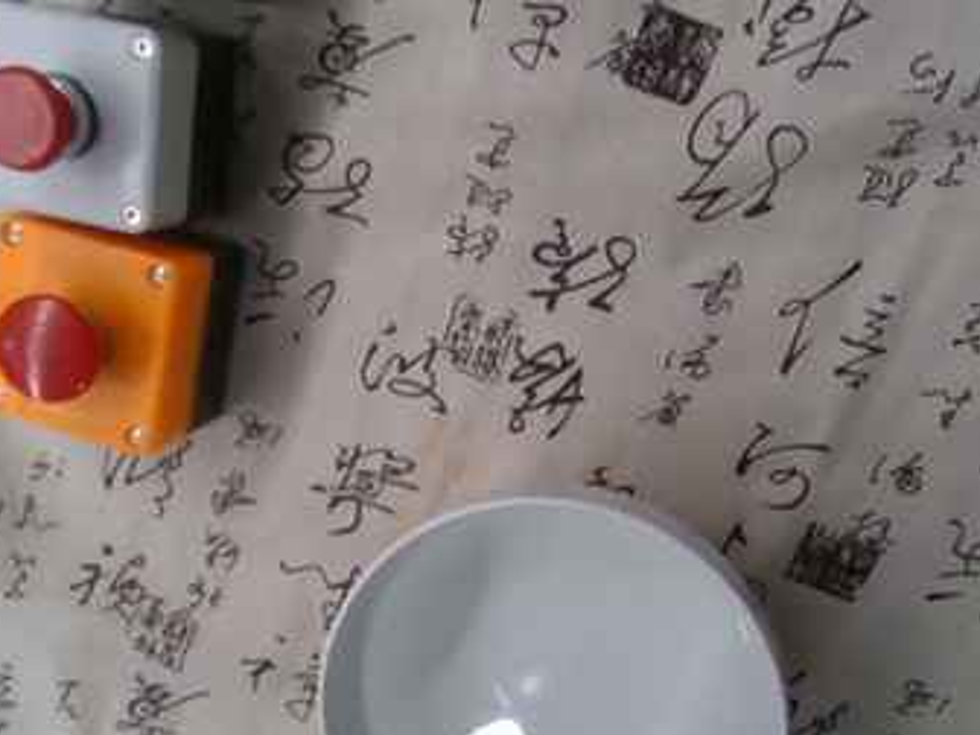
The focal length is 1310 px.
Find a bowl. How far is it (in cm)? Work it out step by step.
Location: (546, 643)
Edge pixels: (321, 692), (778, 674)
Apparent size = sqrt((778 - 321)^2 + (692 - 674)^2) = 457 px
Actual size: about 17.9 cm
Distance = focal length * actual size / apparent size = 1310 * 17.9 / 457 = 51.3 cm
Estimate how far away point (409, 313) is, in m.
0.55
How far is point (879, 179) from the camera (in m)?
0.50
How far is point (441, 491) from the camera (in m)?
0.57
